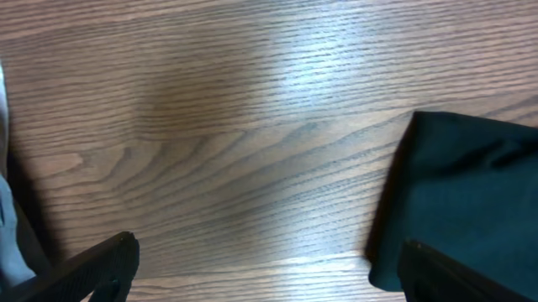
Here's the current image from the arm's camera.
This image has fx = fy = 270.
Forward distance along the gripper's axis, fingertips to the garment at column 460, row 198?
0.11 metres

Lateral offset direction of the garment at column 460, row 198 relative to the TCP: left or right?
right

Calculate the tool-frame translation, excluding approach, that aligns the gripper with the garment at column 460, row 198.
0.16 metres right, then 0.06 metres down

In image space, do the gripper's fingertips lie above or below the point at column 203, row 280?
above

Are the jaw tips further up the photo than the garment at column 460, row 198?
no

